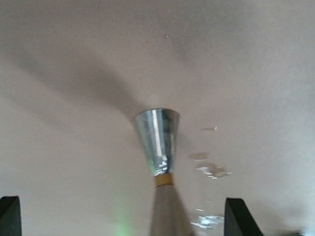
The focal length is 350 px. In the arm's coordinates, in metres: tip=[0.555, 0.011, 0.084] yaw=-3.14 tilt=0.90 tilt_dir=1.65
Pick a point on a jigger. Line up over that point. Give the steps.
Jigger: pixel (159, 164)
Where the gripper would land: (111, 62)
Offset right in the picture ≈ 0.028 m
Offset up in the picture ≈ -0.086 m
Picture right, in the arm's axes = (cos(yaw), sin(yaw)) = (cos(-3.14), sin(-3.14)) = (-1.000, -0.002)
Picture up, in the arm's axes = (-sin(yaw), cos(yaw)) = (0.002, -1.000)
Move = offset right × picture right + offset up × picture up = 0.028 × (-1.000, -0.002) + (-0.086) × (0.002, -1.000) = (-0.028, 0.086) m
Target = tip + move = (0.555, 0.011) + (-0.028, 0.086) = (0.527, 0.097) m
Distance to move = √((-0.028)² + 0.086²) = 0.090 m
Lined up already (within 0.02 m)? 0.090 ≥ 0.02, so no
